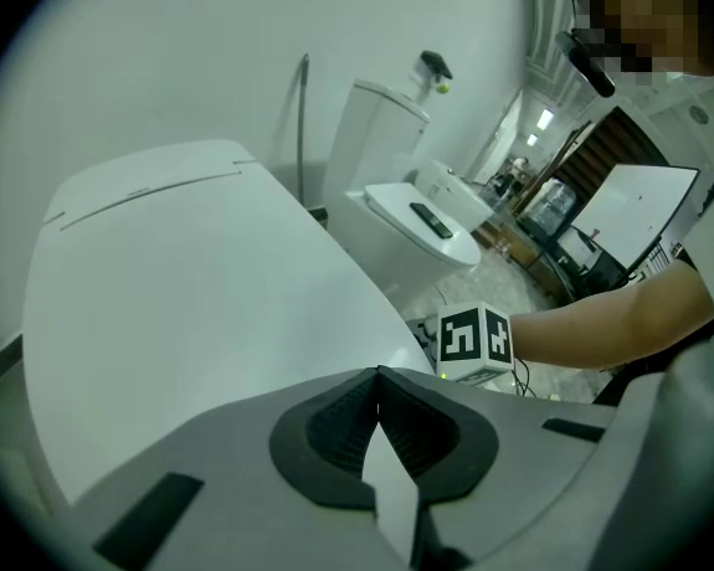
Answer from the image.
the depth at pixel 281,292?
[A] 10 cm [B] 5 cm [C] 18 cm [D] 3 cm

C

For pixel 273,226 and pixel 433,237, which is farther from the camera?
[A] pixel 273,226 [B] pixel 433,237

B

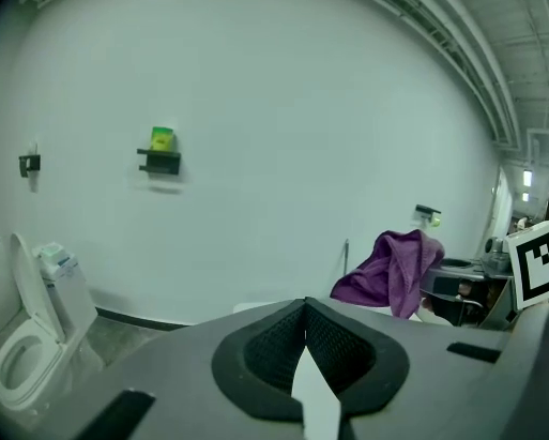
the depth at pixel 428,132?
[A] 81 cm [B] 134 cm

A

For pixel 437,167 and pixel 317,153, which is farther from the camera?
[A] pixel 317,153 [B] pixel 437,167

B

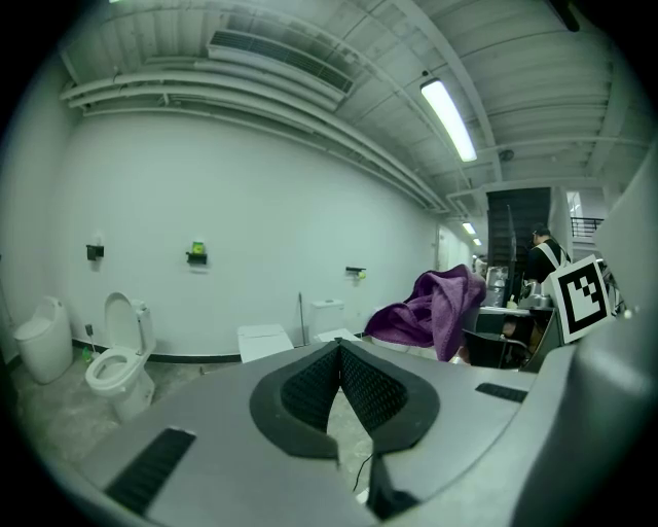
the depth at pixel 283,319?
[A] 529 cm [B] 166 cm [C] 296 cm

B

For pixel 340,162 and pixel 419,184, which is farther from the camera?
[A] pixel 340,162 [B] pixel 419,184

B

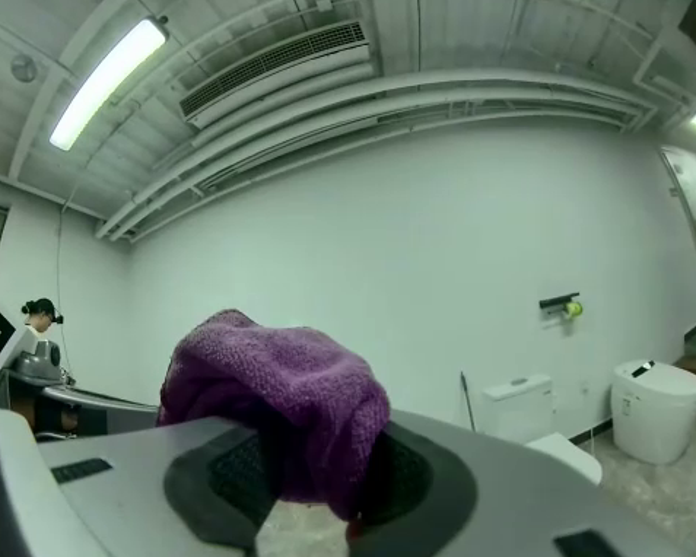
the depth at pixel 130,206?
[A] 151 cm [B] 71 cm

A

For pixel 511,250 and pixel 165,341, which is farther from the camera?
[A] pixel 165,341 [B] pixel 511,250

A

